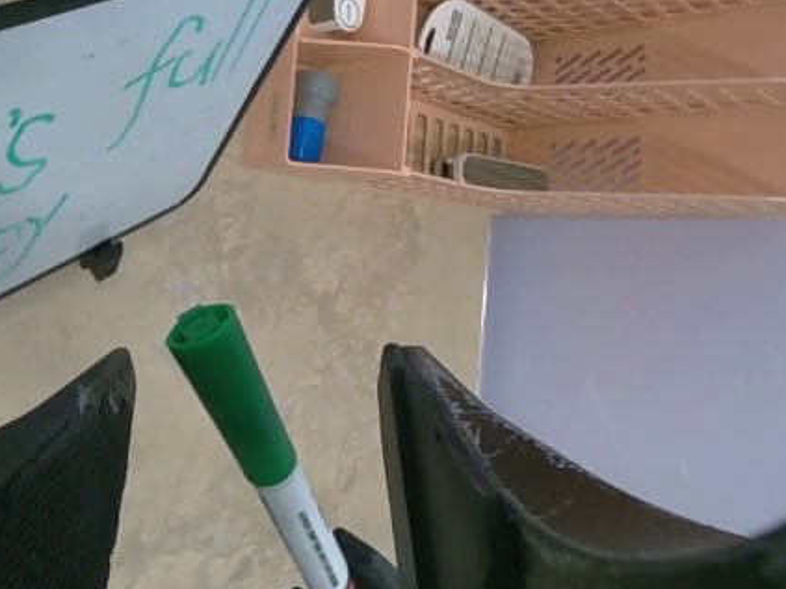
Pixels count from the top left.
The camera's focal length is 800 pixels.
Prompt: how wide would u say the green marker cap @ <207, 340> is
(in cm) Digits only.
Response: 1.1

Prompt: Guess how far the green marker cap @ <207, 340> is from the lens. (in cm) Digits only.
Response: 12.8

